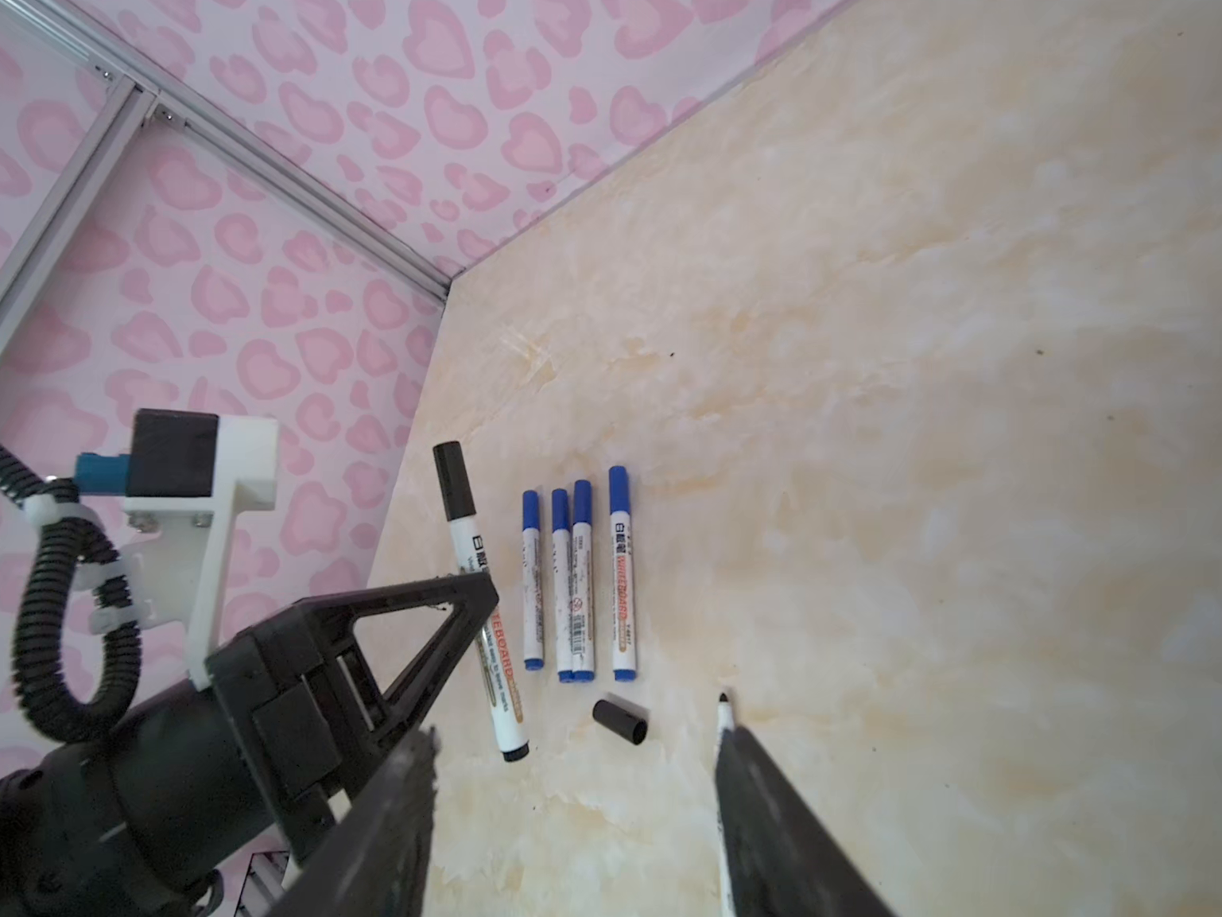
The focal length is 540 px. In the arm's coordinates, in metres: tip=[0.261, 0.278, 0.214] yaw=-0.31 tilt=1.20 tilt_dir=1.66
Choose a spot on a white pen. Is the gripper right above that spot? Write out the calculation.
White pen: pixel (510, 732)
Spot straight below the gripper: (926, 789)
Gap right in the picture ~ -0.126 m
Gap up in the picture ~ 0.022 m
Picture right, in the arm's axes = (cos(yaw), sin(yaw)) = (cos(-0.31), sin(-0.31)) = (0.952, -0.305)
Picture up, in the arm's axes = (-sin(yaw), cos(yaw)) = (0.305, 0.952)
Move = gap right * picture right + gap up * picture up = -0.126 * (0.952, -0.305) + 0.022 * (0.305, 0.952) = (-0.113, 0.059) m
Target = tip + move = (0.261, 0.278) + (-0.113, 0.059) = (0.148, 0.337) m
Length of the move = sqrt((-0.113)**2 + 0.059**2) = 0.127 m
Lined up (within 0.02 m)? 0.127 >= 0.02, so no
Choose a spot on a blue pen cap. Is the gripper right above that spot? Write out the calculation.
Blue pen cap: pixel (615, 474)
Spot straight below the gripper: (926, 789)
Gap right in the picture ~ -0.137 m
Gap up in the picture ~ 0.189 m
Picture right, in the arm's axes = (cos(yaw), sin(yaw)) = (cos(-0.31), sin(-0.31)) = (0.952, -0.305)
Picture up, in the arm's axes = (-sin(yaw), cos(yaw)) = (0.305, 0.952)
Move = gap right * picture right + gap up * picture up = -0.137 * (0.952, -0.305) + 0.189 * (0.305, 0.952) = (-0.073, 0.222) m
Target = tip + move = (0.261, 0.278) + (-0.073, 0.222) = (0.188, 0.500) m
Length of the move = sqrt((-0.073)**2 + 0.222**2) = 0.234 m
Lined up (within 0.02 m)? 0.234 >= 0.02, so no
